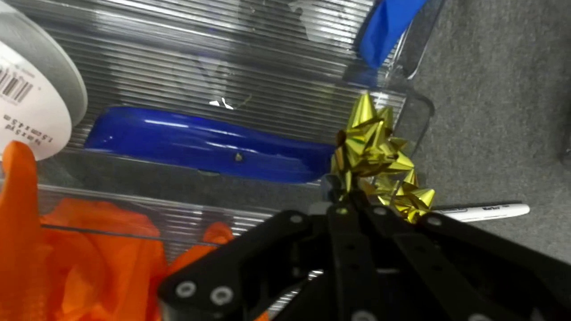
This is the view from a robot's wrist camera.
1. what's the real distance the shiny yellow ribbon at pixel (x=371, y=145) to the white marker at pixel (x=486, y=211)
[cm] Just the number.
19.3
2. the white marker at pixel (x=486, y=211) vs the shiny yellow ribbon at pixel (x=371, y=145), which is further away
white marker
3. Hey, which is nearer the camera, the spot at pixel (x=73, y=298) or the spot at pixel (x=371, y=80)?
spot at pixel (x=73, y=298)
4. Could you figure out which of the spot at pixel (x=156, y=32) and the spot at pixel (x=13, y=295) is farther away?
spot at pixel (x=156, y=32)
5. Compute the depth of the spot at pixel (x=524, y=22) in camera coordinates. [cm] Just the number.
20.9
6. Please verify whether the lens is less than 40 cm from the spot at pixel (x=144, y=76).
yes
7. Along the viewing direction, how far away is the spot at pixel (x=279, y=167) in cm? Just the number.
18.4
